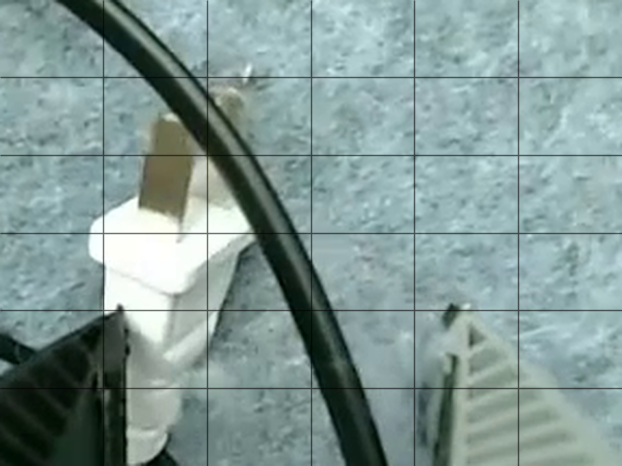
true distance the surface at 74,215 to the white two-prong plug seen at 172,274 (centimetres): 1.8
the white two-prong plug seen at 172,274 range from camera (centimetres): 12.2
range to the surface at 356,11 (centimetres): 13.1
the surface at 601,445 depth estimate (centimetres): 10.4
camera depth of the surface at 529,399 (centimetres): 11.1
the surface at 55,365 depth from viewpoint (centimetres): 11.5
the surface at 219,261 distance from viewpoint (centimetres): 12.9
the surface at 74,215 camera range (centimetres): 13.0
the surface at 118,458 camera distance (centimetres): 12.6
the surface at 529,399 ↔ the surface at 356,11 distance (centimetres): 5.4
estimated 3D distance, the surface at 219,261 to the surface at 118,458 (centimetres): 2.9
